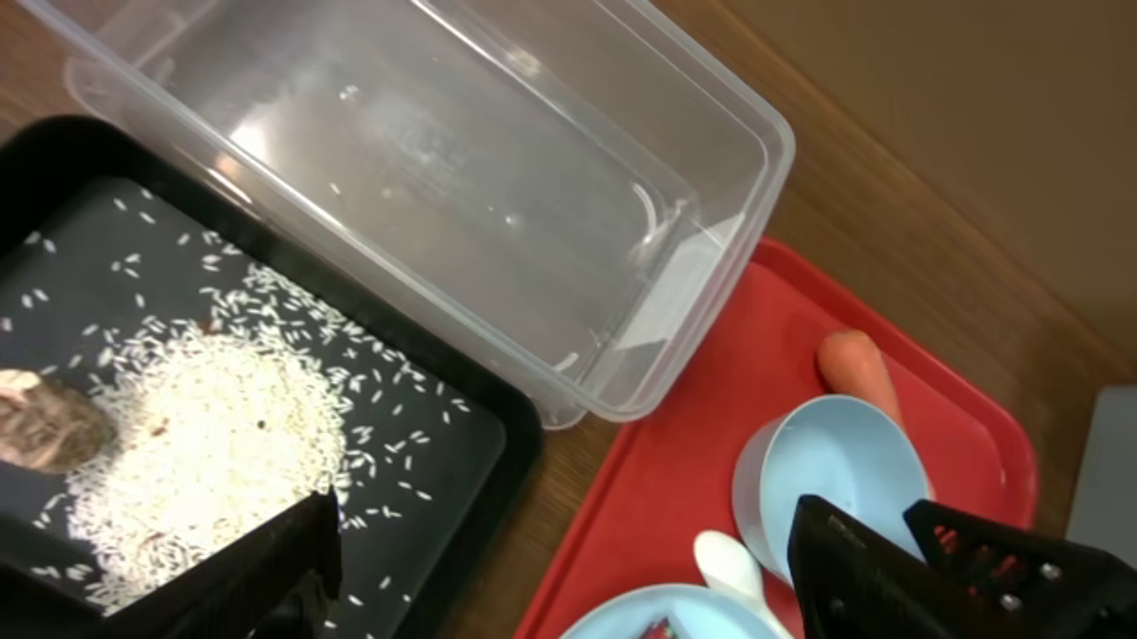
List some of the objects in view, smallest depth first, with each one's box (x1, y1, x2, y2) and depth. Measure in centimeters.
1. brown crumpled object: [0, 369, 112, 474], 23.3 cm
2. black tray: [0, 117, 542, 639], 28.0 cm
3. white spoon: [695, 531, 794, 639], 33.4 cm
4. red tray: [515, 241, 1038, 639], 34.3 cm
5. clear plastic container: [21, 0, 794, 426], 36.1 cm
6. orange carrot: [817, 330, 902, 426], 36.3 cm
7. light blue cup: [732, 396, 929, 586], 36.4 cm

